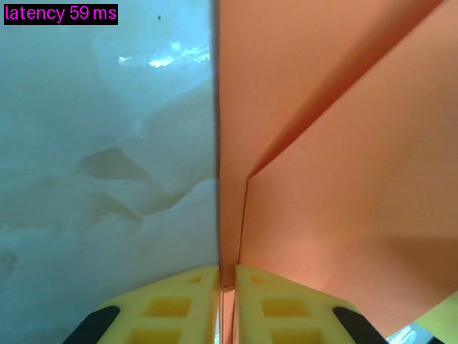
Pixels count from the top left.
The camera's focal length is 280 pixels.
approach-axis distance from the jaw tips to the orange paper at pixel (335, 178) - 2 cm.
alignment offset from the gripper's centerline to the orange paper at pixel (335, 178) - Right by 4 cm, up by 3 cm.
